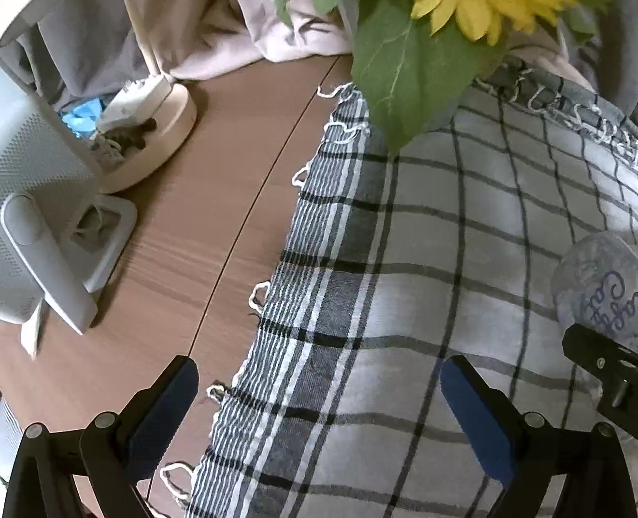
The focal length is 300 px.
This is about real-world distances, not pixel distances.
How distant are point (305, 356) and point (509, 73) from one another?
391 mm

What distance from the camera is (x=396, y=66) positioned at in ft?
0.448

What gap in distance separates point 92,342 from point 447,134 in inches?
15.87

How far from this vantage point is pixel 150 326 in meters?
0.217

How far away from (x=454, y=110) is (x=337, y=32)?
22.9cm

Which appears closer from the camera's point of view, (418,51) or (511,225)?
(418,51)

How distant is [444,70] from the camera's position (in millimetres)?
112

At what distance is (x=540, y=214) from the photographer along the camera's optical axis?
0.212 meters

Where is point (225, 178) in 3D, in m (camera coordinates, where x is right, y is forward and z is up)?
(-0.091, 0.272, 0.079)

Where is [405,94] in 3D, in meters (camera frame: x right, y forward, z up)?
(0.047, 0.140, 0.091)

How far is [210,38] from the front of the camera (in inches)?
14.03

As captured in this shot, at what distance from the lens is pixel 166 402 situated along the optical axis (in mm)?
76

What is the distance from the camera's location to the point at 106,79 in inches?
15.21

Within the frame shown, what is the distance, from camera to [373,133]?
0.875 feet

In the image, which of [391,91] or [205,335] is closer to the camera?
[391,91]

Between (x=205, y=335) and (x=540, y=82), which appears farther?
(x=540, y=82)

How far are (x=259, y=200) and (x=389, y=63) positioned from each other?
16.0 cm

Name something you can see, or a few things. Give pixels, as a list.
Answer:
- cup (613, 294)
- white fan (8, 216)
